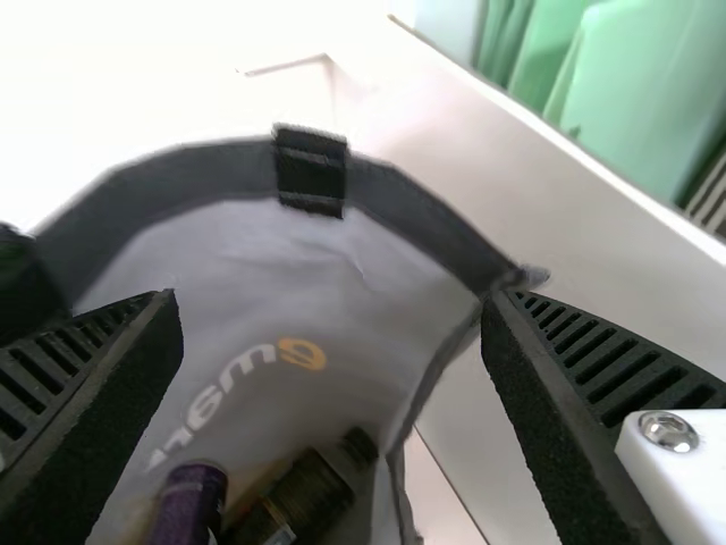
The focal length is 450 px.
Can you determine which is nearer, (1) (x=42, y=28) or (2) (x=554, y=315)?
(2) (x=554, y=315)

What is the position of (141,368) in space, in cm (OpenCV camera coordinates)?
(-4.6, 2.0, 9.2)

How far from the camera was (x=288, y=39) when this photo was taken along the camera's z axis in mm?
323

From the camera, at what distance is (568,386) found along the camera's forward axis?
7.7cm

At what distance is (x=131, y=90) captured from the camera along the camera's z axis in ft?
0.992

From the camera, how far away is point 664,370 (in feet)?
0.246

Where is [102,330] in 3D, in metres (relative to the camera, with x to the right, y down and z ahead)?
(-0.055, 0.012, 0.093)

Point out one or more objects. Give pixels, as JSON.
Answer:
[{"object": "can", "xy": [191, 500]}]

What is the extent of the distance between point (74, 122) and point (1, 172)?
59mm

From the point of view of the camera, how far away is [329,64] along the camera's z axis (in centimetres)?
35.4

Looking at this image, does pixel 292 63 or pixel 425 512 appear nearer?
pixel 292 63

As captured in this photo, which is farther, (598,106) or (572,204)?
(598,106)

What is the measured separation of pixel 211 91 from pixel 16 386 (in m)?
0.301

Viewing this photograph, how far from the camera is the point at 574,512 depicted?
6.7 cm

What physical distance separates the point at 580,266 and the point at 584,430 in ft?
0.577

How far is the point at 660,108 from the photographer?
0.721 m

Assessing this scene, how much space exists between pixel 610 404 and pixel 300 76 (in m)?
0.343

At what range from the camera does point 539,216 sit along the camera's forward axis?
9.26 inches
